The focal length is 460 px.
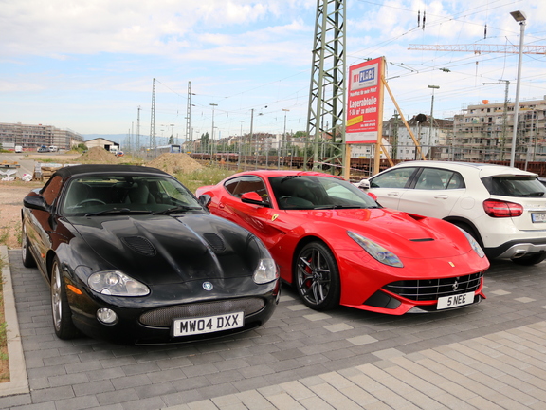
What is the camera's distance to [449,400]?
3039 mm

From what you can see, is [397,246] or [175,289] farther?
[397,246]

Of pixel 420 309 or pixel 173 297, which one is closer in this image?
pixel 173 297

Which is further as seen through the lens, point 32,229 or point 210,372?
point 32,229

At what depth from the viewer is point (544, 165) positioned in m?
31.3

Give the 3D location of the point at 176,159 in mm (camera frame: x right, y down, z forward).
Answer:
(-7477, -3498, 35777)

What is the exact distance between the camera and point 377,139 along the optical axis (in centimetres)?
2072

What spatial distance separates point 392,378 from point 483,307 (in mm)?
2315

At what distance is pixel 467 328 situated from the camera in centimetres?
443

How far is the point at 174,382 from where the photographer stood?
10.1 ft

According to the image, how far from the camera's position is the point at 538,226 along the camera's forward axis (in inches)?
248

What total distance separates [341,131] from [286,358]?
839 inches

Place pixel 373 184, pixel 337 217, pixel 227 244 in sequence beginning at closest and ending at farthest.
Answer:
pixel 227 244
pixel 337 217
pixel 373 184

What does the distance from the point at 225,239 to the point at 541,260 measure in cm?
549

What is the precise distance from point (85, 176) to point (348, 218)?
2.76m

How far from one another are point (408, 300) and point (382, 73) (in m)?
17.8

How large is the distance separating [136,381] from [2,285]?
9.00 feet

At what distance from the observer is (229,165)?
42452mm

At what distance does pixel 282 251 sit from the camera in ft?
17.2

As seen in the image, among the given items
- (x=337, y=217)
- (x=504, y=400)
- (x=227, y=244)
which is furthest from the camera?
(x=337, y=217)

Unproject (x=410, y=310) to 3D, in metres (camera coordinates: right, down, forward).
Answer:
(1.25, 0.96, 4.22)

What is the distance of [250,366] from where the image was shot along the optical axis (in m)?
3.39

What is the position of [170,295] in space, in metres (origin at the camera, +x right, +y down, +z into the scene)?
(-0.72, 0.64, 3.24)
